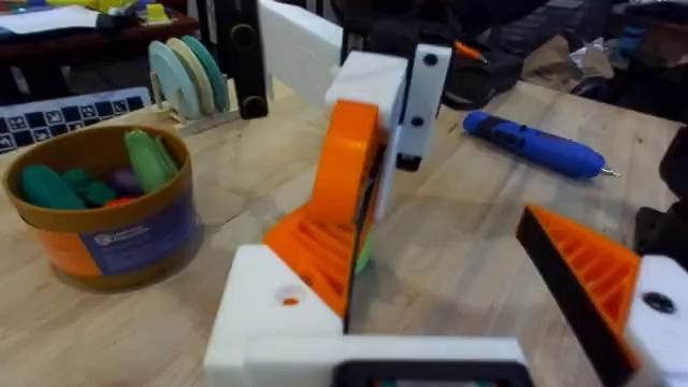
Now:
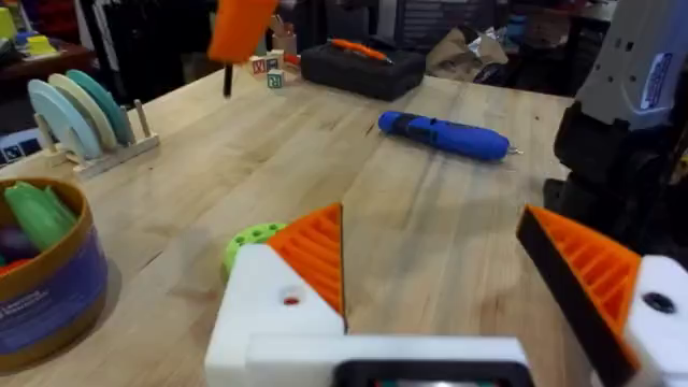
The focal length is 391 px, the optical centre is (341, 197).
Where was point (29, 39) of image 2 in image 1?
[148, 5]
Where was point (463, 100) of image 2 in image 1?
[558, 111]
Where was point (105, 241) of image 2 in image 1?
[194, 194]
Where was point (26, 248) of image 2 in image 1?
[134, 188]
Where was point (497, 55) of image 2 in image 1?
[601, 68]
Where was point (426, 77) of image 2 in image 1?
[519, 83]
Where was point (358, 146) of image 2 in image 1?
[438, 143]
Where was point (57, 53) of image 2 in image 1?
[168, 21]
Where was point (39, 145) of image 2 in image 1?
[142, 103]
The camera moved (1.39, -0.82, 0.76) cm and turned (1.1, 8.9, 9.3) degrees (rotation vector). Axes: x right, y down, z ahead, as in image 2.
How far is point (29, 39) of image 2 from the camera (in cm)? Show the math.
Same point in image 1: (148, 5)
Lens distortion: small
Without the rotation = (148, 5) rotated by (-1.1, -8.9, -9.3) degrees = (36, 37)
Disparity in x = 36 - 29 = 7 px, too small to triangulate
Estimated depth: about 129.3 cm
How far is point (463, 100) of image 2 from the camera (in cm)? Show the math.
Same point in image 1: (558, 111)
Lens distortion: small
Without the rotation = (558, 111) rotated by (-1.1, -8.9, -9.3) degrees = (469, 97)
Disparity in x = 469 - 463 = 6 px, too small to triangulate
Estimated depth: about 81.3 cm
